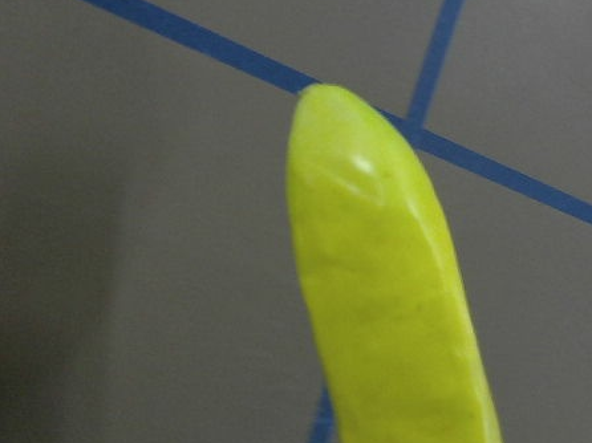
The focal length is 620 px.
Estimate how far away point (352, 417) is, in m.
0.14
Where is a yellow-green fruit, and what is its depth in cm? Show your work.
Pixel: (382, 289)
Edge pixels: (310, 315), (460, 283)
Size in the image = √((460 - 310)² + (315 - 283)²) = 153 px
True size ≈ 3.7 cm
Depth = focal length · true size / size in the image = 620 · 3.7 / 153 = 15.0 cm
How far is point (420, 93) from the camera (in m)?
0.29
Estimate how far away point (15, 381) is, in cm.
23.1
